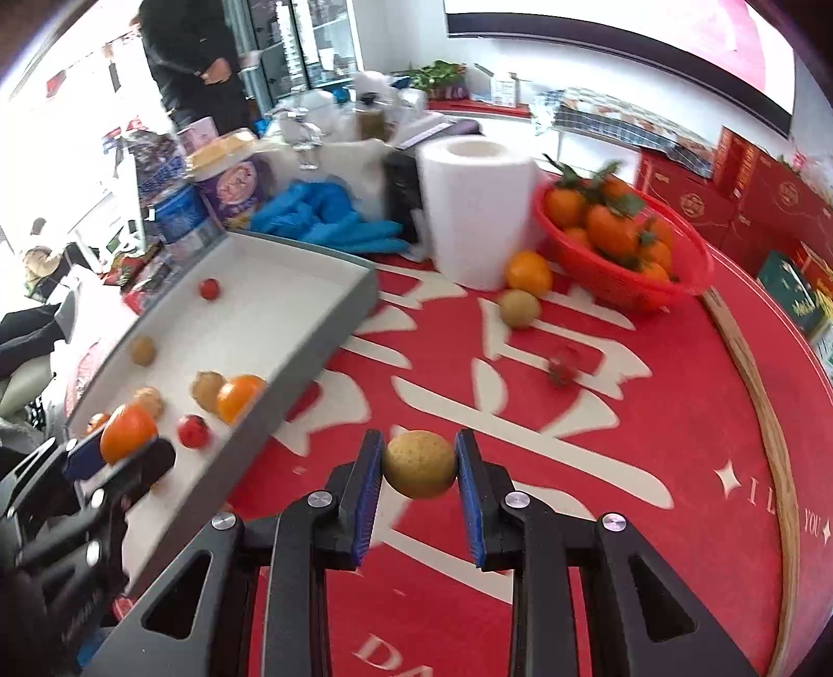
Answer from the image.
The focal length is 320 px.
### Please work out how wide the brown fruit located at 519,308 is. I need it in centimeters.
Maybe 2.7 cm.

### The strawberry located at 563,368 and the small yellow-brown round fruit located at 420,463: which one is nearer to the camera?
Pretty sure it's the small yellow-brown round fruit.

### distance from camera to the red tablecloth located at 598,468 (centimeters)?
The camera is 15.0 cm from the red tablecloth located at 598,468.

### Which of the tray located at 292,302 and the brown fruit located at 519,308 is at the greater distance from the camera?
The tray is deeper.

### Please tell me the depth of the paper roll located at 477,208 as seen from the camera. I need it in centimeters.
Around 19.1 cm.

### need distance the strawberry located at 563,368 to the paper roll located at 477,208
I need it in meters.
Straight line: 0.114 m.

